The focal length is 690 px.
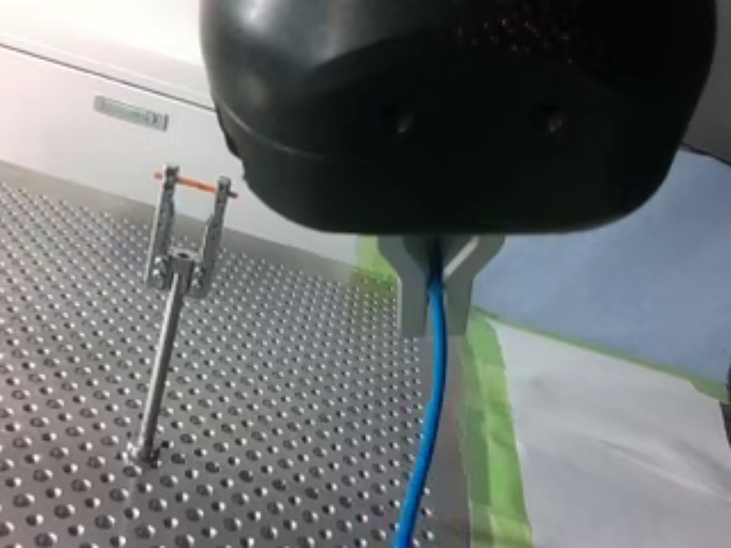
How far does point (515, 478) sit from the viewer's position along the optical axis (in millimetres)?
482

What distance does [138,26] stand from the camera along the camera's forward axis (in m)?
1.34

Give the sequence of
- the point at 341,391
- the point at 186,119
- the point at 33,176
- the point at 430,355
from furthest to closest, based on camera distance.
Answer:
the point at 186,119
the point at 33,176
the point at 430,355
the point at 341,391

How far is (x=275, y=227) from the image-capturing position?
1.22 m

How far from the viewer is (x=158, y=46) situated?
53.28 inches

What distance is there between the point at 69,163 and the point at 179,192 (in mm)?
188

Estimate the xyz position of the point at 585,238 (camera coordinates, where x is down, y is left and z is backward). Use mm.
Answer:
(-52, -325, -1020)

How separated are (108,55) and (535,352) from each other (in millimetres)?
930

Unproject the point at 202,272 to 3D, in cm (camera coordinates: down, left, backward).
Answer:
(-0.1, 8.3, -35.5)

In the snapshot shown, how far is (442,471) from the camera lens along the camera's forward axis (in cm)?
46.4

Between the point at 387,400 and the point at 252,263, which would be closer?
the point at 387,400

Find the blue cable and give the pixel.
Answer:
(437,384)

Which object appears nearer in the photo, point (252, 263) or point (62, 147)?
point (252, 263)

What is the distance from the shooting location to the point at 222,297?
0.61 meters

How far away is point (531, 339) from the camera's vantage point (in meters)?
0.74

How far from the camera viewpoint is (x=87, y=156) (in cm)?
119.6

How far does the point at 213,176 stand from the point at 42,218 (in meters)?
0.57

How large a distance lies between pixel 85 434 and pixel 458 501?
0.750 feet
